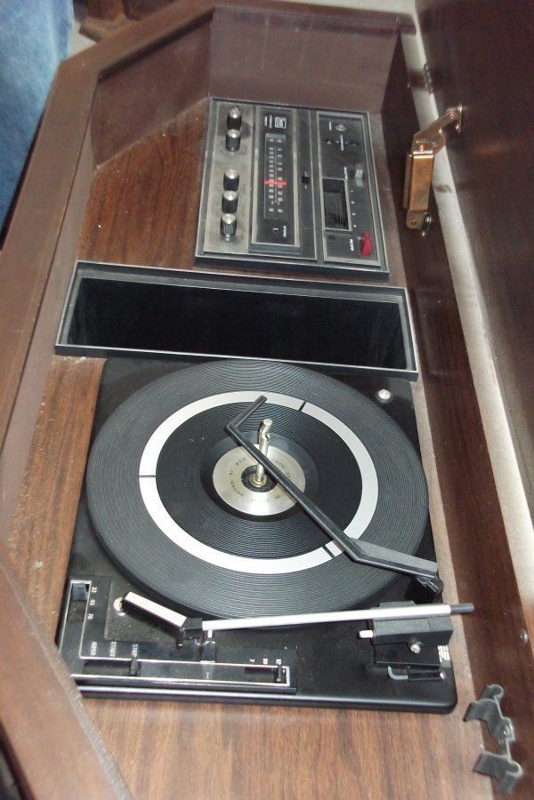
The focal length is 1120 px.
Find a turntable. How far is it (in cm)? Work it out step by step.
Position in the image: (254, 540)
Opposite edges: (87, 465), (450, 628)
Apparent span = √((450 - 87)² + (628 - 465)²) = 398 px
Physical span ≈ 29.0 cm
Depth = focal length · physical span / apparent span = 1120 · 29.0 / 398 = 81.6 cm
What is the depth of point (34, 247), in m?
0.895
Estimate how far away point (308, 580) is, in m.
0.800
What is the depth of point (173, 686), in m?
0.754
